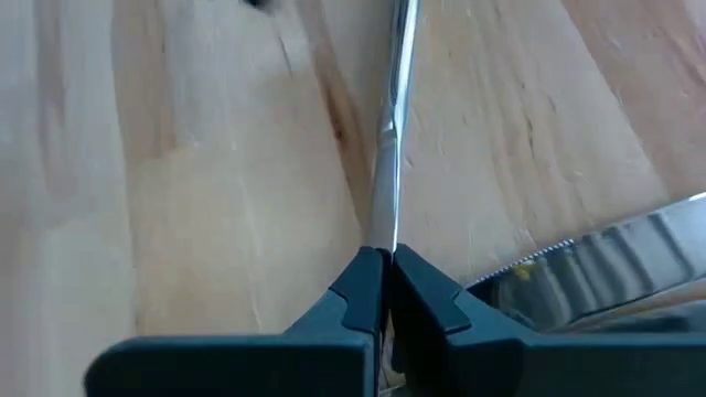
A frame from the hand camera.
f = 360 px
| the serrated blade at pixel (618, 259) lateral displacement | 0.061 metres to the right. |
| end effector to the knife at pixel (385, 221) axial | 0.007 metres. |
